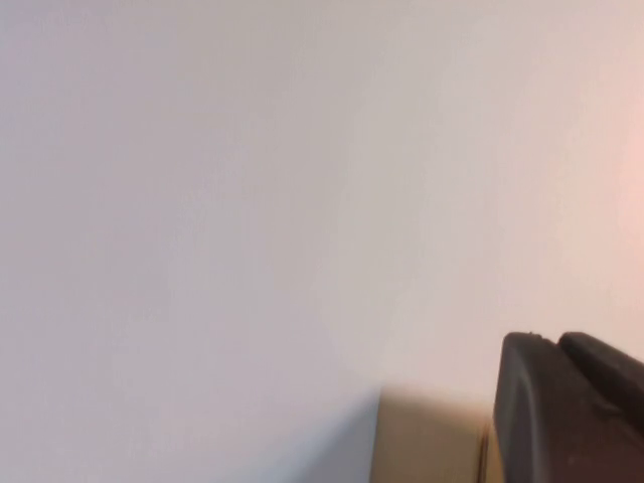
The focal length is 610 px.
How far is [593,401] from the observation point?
3.49 inches

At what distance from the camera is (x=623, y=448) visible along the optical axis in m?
0.08

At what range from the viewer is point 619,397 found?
9.1 cm

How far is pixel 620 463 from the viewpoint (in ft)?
0.24

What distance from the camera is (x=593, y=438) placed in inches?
3.09

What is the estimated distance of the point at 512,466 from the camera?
10.6cm

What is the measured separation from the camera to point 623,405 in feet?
0.29

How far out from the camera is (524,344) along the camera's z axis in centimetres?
10.9

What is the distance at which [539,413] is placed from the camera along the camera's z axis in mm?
87
